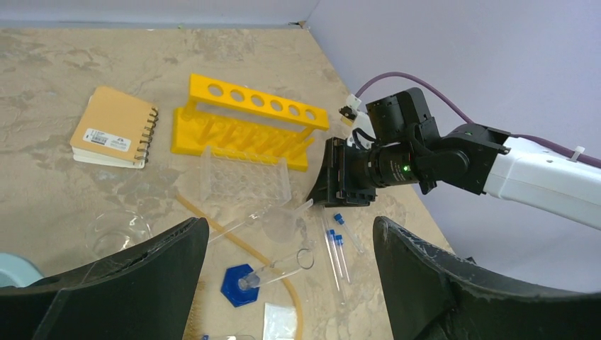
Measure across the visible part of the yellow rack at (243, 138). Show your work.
True span ≈ 22.7 cm
Edges: (174, 112), (311, 131)
Apparent span = √((311 − 174)² + (131 − 112)²) = 138 px
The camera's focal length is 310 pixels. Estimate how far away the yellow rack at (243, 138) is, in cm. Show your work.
Distance from the camera = focal length × true span / apparent span = 310 × 22.7 / 138 = 51.0 cm
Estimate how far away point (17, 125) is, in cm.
35.7
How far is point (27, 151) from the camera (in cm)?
35.1
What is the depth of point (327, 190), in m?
0.461
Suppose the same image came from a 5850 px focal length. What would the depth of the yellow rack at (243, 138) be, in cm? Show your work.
Distance from the camera = focal length × true span / apparent span = 5850 × 22.7 / 138 = 962.3 cm
